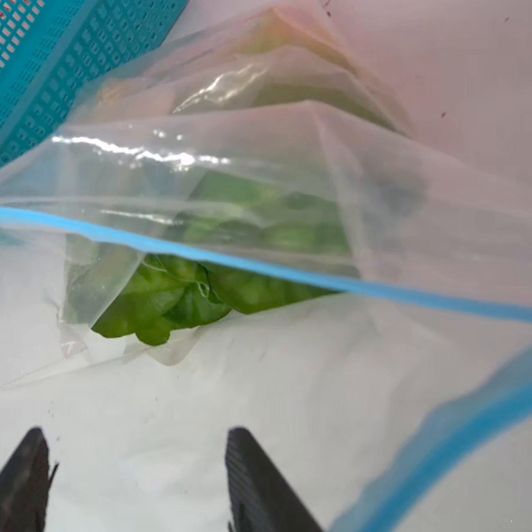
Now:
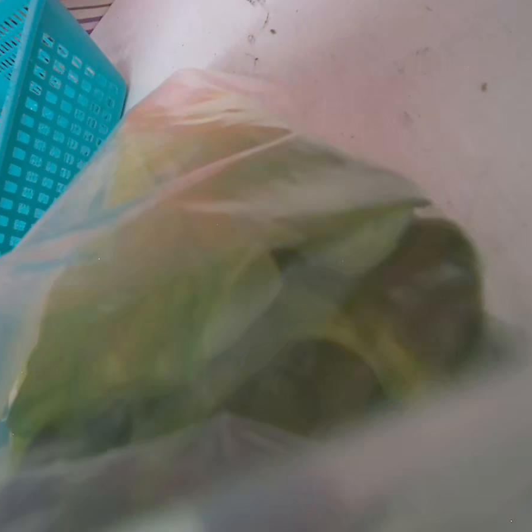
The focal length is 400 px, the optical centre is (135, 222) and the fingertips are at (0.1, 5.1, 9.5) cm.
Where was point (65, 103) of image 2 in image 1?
out of view
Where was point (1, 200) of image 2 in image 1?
[75, 45]
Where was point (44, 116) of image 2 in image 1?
out of view
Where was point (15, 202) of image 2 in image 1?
[83, 51]
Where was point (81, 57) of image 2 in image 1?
out of view
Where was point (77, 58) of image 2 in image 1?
out of view
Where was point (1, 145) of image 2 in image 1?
out of view
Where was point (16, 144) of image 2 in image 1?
[103, 2]
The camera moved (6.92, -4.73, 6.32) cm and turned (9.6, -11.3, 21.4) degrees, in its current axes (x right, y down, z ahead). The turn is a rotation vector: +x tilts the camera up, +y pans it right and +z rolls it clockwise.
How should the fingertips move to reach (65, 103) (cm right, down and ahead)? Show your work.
Match in image 1: out of view, so can't triangulate
Depth ≈ 29.2 cm
Right of the camera ≈ -5.1 cm
Down from the camera ≈ -8.1 cm
Offset = (right, down, depth) - fingertips = (-5.1, -8.1, 29.2) - (0.1, 5.1, 9.5) = (-5.2, -13.2, 19.7) cm
Would closing now pinch that exact spot? no
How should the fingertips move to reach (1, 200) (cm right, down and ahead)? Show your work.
Match in image 1: (75, 45)
Lens distortion: small
Corrected for the turn = (75, 45) rotated by (-9.6, 11.3, -21.4) degrees = (110, 139)
Shift in x = 110 - 1 = 109 px
Pixels from centre = 110 - 135 = -25 px
Depth = (focal length · move right - pixels from centre · move ahead) / shift = (400 · 6.92 - (-25) · 6.32) / 109 = (2768 - (-158)) / 109 = 2926 / 109 = 26.8 cm
Right of the camera = (x - centre x) · depth / focal length = (1 - 135) · 26.8 / 400 = -9.0 cm
Down from the camera = (y - centre y) · depth / focal length = (200 - 222) · 26.8 / 400 = -1.5 cm
Offset = (right, down, depth) - fingertips = (-9.0, -1.5, 26.8) - (0.1, 5.1, 9.5) = (-9.1, -6.6, 17.3) cm
Would closing now pinch that exact spot? no
